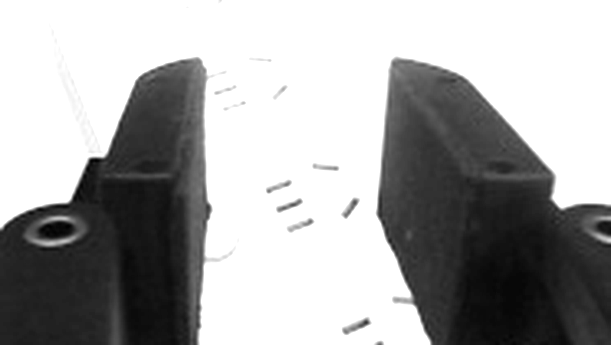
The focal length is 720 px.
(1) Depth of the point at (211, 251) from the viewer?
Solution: Around 0.175 m.
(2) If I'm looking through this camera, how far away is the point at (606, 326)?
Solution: About 0.066 m.
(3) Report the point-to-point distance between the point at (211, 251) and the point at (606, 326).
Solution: The distance is about 0.120 m.
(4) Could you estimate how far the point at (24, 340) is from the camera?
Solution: The point at (24, 340) sits about 0.061 m away.
